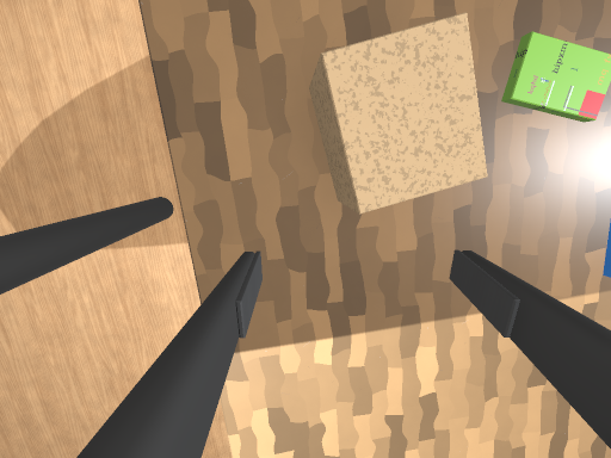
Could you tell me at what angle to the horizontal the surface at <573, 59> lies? 0°
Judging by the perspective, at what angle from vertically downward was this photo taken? 13°
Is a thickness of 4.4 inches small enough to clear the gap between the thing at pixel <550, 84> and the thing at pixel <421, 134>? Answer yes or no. no
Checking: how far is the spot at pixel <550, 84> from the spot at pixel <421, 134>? 6.4 inches
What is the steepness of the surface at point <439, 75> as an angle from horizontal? 0°
